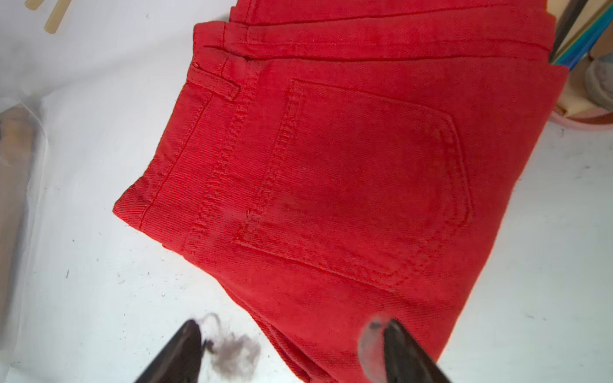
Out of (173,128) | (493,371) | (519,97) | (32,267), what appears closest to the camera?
(519,97)

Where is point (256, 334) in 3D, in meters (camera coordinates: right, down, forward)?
(-0.041, 0.105, 0.240)

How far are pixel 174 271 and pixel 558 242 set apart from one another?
289 mm

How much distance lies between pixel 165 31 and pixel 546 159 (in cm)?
35.7

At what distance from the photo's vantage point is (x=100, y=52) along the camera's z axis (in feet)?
1.062

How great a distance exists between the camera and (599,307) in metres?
0.190

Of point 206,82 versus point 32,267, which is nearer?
point 206,82

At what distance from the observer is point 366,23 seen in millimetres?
214

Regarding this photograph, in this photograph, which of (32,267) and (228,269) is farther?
(32,267)

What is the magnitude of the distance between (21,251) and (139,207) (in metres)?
0.223

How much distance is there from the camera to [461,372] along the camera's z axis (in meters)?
0.205

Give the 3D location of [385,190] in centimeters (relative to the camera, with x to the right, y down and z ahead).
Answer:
(5.1, -0.1, 19.7)

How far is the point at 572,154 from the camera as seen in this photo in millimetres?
198

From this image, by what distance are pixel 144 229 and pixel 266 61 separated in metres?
0.159

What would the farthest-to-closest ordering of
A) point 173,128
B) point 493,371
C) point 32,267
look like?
point 32,267 → point 173,128 → point 493,371

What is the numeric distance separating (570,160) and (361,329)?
167 millimetres

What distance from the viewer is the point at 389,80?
20.5cm

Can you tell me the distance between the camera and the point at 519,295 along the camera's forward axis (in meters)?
0.200

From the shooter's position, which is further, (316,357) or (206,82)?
(206,82)

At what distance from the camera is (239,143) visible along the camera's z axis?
227 mm

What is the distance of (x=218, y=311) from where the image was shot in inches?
9.86

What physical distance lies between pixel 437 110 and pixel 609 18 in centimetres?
12.2

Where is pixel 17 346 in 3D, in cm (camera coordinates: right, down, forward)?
(-31.1, 15.4, 30.8)
